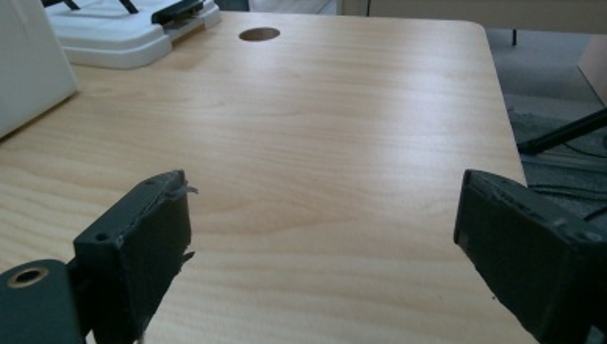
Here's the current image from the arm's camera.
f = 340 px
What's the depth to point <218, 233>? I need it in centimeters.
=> Approximately 17 cm.
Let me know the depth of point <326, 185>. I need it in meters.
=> Approximately 0.20 m.
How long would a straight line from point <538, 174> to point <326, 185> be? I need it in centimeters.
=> Approximately 120 cm.
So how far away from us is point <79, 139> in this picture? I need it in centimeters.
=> Approximately 25 cm.
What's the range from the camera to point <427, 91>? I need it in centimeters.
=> Approximately 28 cm.
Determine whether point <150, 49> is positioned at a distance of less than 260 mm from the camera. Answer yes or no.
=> No.
